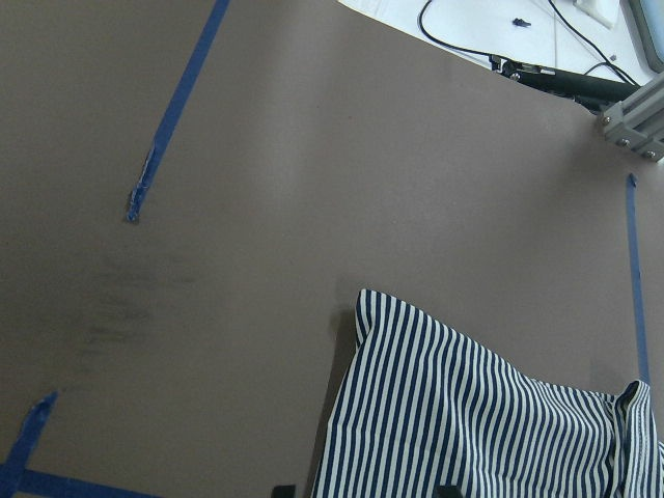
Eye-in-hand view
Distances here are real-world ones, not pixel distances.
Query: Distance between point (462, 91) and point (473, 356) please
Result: 9.4 inches
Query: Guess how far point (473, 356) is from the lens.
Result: 12.7 inches
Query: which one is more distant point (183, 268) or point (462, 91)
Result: point (462, 91)
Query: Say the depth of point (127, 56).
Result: 13.2 inches
